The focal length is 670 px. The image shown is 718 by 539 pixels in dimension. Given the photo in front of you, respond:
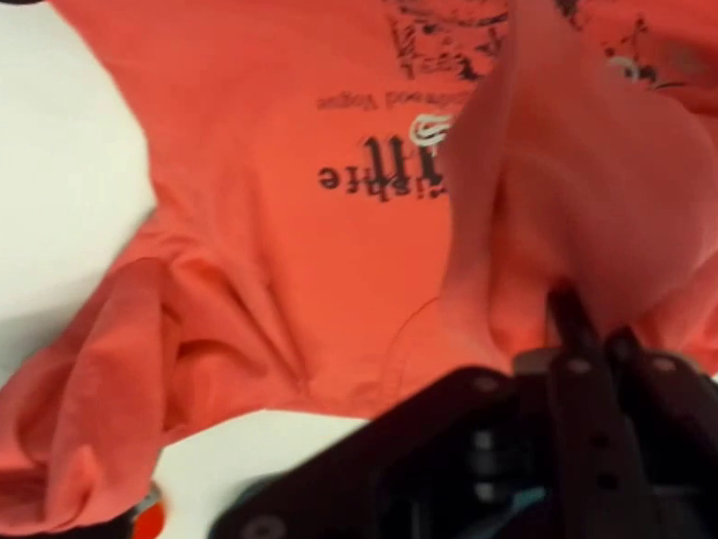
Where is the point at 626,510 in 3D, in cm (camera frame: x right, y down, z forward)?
(3.3, 3.0, 8.0)

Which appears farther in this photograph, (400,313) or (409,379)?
(409,379)

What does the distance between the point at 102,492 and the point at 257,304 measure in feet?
0.43

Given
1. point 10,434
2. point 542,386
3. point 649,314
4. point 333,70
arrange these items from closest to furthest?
point 542,386
point 649,314
point 333,70
point 10,434

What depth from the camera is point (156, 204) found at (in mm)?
404

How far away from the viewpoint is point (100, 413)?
1.300ft

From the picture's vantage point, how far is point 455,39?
32.7cm

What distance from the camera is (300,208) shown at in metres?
0.40

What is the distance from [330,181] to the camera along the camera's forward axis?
1.260 feet

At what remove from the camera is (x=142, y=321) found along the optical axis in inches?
16.46

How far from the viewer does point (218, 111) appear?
0.36 metres

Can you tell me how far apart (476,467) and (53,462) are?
1.088 ft

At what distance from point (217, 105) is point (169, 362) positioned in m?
0.17

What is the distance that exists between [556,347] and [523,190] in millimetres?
41

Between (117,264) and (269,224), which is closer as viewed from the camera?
(269,224)

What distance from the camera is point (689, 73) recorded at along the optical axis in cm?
32.1

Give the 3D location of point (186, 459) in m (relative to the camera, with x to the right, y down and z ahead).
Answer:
(-0.129, 0.144, 0.538)

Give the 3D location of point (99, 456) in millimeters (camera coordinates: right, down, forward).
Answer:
(-138, 100, 389)

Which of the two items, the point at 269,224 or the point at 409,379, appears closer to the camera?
the point at 269,224

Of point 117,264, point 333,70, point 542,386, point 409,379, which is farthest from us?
point 409,379

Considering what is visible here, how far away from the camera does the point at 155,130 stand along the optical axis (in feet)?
1.22

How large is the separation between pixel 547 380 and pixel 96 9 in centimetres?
29.0

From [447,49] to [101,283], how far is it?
25.9cm
